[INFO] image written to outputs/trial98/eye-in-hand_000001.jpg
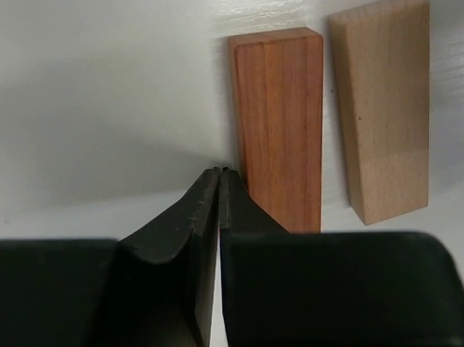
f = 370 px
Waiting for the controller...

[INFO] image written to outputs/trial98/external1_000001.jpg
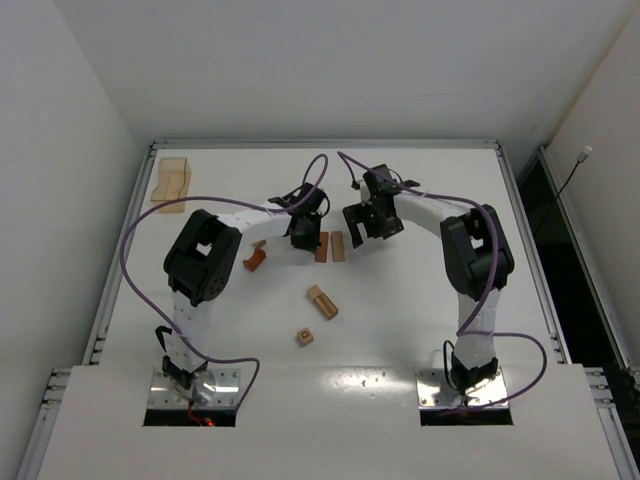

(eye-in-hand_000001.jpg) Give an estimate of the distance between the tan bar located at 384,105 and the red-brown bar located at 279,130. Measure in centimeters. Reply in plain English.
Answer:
The distance separating the tan bar located at 384,105 and the red-brown bar located at 279,130 is roughly 4.0 centimeters.
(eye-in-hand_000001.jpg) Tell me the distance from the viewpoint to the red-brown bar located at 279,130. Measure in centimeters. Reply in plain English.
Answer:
The depth of the red-brown bar located at 279,130 is 13.1 centimeters.
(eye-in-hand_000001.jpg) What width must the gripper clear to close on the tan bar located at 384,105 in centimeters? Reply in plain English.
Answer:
For the tan bar located at 384,105, the width is 3.3 centimeters.
